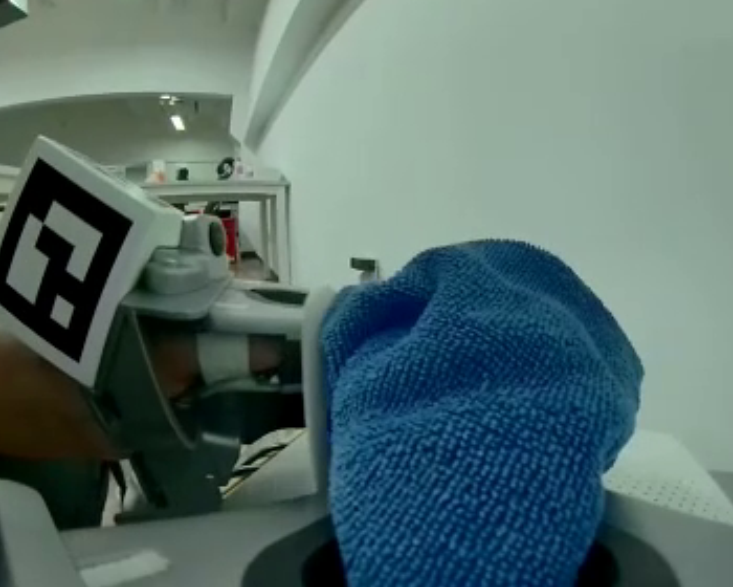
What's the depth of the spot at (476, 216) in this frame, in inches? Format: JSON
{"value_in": 21.2}
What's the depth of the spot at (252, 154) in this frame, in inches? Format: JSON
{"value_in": 157.3}
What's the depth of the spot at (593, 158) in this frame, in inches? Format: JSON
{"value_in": 12.7}
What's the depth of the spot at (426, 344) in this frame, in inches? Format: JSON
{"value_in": 2.7}
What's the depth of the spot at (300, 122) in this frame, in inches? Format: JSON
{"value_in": 70.4}
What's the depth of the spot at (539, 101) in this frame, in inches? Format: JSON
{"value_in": 15.5}
